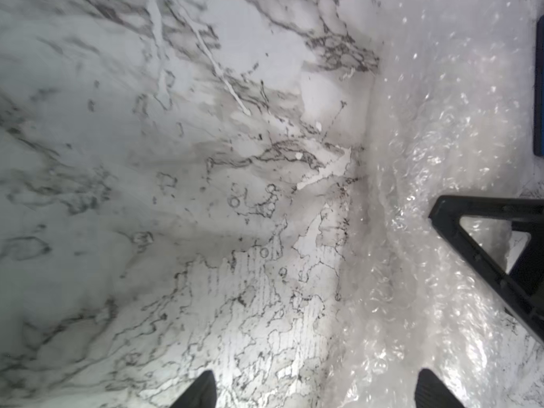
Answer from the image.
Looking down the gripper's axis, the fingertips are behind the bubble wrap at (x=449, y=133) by 11 cm.
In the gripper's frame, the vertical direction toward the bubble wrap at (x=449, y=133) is up.
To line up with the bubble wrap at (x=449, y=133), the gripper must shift right.
